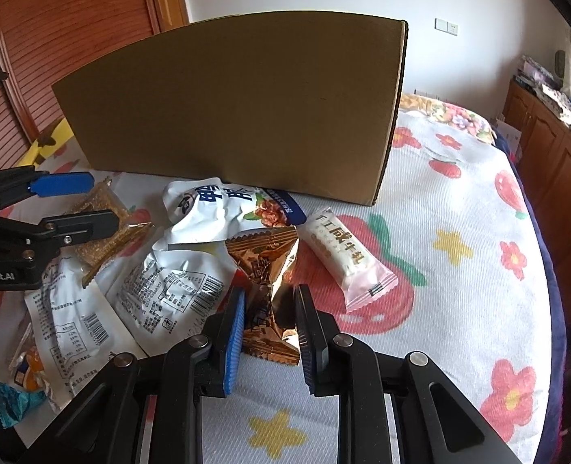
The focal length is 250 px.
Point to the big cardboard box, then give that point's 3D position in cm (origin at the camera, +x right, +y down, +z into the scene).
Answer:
(234, 111), at (-2.9, -7.1, 13.4)

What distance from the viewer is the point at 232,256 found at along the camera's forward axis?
120mm

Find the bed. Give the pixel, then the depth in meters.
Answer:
(459, 306), 0.116 meters

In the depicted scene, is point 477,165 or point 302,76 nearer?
point 302,76

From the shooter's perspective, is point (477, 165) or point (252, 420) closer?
point (252, 420)

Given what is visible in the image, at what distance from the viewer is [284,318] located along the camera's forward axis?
10.8cm

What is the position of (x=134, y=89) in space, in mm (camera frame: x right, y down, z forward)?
(-103, -100, 130)

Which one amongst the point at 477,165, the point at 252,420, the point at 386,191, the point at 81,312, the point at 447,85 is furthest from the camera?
the point at 447,85

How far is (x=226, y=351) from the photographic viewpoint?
7.2 centimetres

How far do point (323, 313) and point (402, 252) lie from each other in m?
0.08

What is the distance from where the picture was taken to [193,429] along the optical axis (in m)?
0.04

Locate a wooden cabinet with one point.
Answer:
(556, 164)

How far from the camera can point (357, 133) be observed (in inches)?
4.97

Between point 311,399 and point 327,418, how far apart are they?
0.01 metres

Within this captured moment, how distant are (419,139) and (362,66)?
17.5 centimetres

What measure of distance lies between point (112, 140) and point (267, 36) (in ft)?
0.56

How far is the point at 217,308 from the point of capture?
116mm

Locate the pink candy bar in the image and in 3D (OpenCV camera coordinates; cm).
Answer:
[347,260], at (3.2, 1.4, 12.5)

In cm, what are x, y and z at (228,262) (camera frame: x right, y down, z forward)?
(-3.2, 1.7, 13.8)

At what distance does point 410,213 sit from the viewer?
16.2 centimetres

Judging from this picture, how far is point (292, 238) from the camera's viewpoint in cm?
12.2
